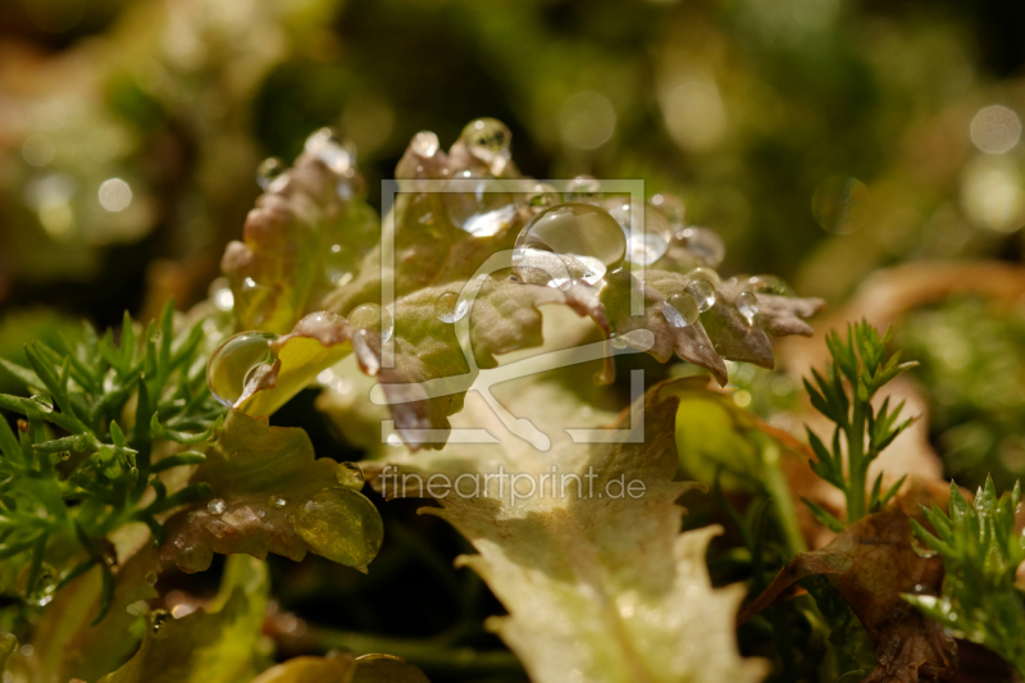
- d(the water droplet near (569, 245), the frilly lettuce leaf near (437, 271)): 14 mm
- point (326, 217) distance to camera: 107 mm
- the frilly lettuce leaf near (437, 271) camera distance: 101 mm
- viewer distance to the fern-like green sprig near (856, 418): 94 mm
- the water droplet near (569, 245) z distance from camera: 93 mm
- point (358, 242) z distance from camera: 109 mm
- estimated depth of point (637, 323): 87 mm
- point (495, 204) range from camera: 100 mm
